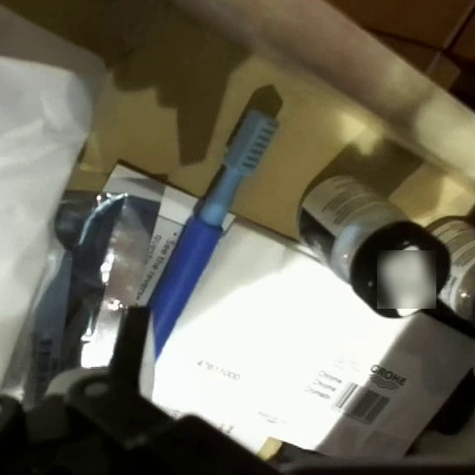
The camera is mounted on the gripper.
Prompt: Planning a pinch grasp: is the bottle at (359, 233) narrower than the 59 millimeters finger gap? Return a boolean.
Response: true

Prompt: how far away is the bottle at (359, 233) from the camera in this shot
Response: 19.1 centimeters

